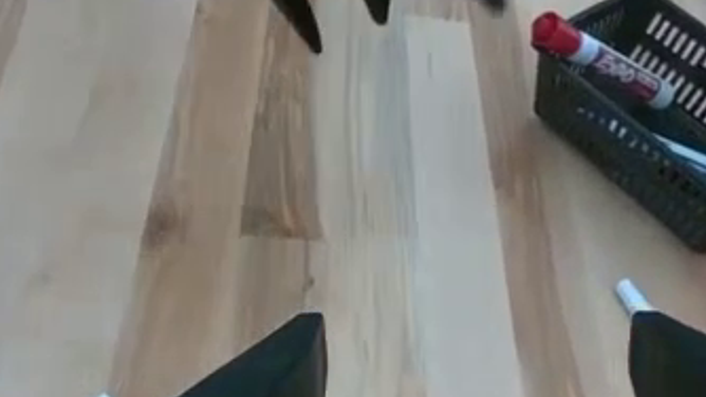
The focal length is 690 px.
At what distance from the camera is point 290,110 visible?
1.280ft

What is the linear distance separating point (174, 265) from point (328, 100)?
13.4 centimetres

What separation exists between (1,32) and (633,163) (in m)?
0.358

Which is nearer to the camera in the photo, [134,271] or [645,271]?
[134,271]

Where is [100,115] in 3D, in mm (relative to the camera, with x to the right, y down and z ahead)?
(-131, -43, 372)

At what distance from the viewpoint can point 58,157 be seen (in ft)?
1.156

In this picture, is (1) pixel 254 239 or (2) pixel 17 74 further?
(2) pixel 17 74

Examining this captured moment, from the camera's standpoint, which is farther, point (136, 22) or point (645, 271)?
point (136, 22)

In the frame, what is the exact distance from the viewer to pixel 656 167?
0.348 m

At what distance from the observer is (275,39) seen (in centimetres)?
42.5

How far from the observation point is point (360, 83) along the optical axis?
410 millimetres

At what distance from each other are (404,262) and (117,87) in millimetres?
185

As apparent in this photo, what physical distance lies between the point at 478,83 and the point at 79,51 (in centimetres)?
23.2

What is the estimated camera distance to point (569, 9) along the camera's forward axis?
0.483 meters

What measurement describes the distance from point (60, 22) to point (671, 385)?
0.408 meters

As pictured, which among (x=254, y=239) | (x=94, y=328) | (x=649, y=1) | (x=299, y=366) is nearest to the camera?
(x=299, y=366)

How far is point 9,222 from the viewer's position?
32.6 cm

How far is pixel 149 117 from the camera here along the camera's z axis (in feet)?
1.234

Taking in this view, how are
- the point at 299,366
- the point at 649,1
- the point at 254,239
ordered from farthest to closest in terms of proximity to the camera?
the point at 649,1 → the point at 254,239 → the point at 299,366

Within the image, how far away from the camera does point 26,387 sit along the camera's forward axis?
280 mm

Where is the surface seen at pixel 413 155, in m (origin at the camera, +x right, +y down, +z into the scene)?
(0.034, -0.024, 0.380)

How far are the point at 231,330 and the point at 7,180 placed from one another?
134 millimetres

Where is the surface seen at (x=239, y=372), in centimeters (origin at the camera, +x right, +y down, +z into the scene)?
(-1.3, 2.1, 8.4)
